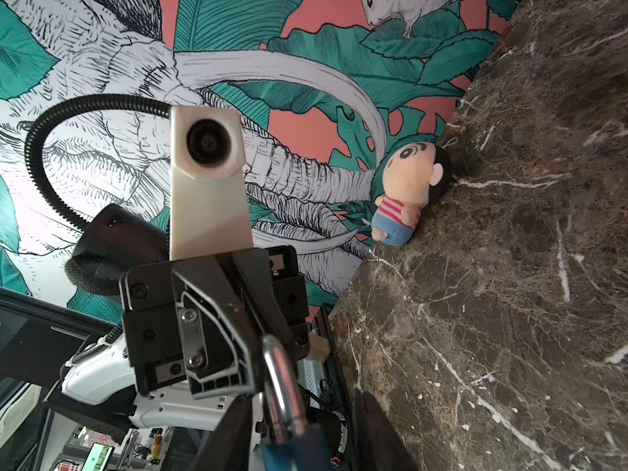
<question>If you measured from the camera, would the blue lock near column 296, row 459 or the doll near column 407, row 193 be closer?</question>
<answer>blue lock</answer>
<question>distance from camera to the table near column 551, row 291 (inches)? Leave out the unit.</question>
<answer>11.2</answer>
<question>How far does the spot at column 427, row 297 lie from the point of view of this shot (inches)? Leave out the unit.</question>
<answer>16.8</answer>
<question>Depth to the spot at column 469, row 124, please. [inches] Leave out the unit.</question>
<answer>19.9</answer>
<question>what depth is the spot at column 106, row 396 at
[inches] Leave out the unit.</question>
<answer>13.1</answer>
<question>Give me the depth of the spot at column 24, row 11. [inches] Leave out the unit.</question>
<answer>17.8</answer>
<question>What's the camera depth reading for the spot at column 56, row 183 (inches)? Leave out the unit.</question>
<answer>21.5</answer>
<question>How far back from the lens is the spot at column 199, row 349 (inches)? Leave out the unit.</question>
<answer>5.3</answer>
